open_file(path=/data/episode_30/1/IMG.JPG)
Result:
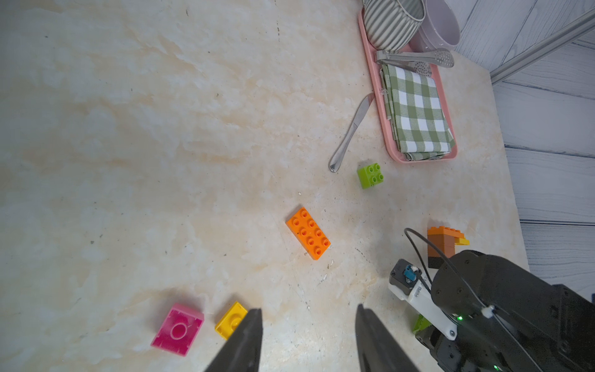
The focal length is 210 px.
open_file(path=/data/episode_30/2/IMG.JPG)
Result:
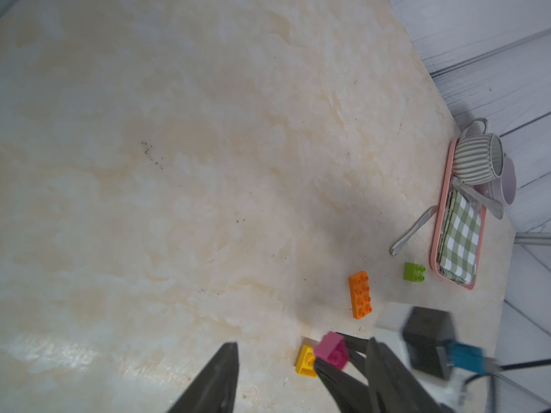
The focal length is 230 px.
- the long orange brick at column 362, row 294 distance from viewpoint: 33.6 centimeters
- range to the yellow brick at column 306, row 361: 28.7 centimeters
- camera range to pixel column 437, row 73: 46.7 centimeters
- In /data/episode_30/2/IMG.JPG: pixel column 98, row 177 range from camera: 20.8 centimeters
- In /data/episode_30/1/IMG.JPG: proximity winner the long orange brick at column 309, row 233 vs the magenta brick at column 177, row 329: the magenta brick
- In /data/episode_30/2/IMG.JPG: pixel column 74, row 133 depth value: 20.3 centimeters
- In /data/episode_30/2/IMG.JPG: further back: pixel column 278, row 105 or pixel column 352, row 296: pixel column 352, row 296
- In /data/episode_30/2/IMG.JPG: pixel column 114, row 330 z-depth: 20.8 centimeters
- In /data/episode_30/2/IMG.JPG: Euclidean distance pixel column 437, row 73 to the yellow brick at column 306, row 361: 56.9 centimeters
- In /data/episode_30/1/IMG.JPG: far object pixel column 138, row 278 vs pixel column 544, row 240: pixel column 544, row 240
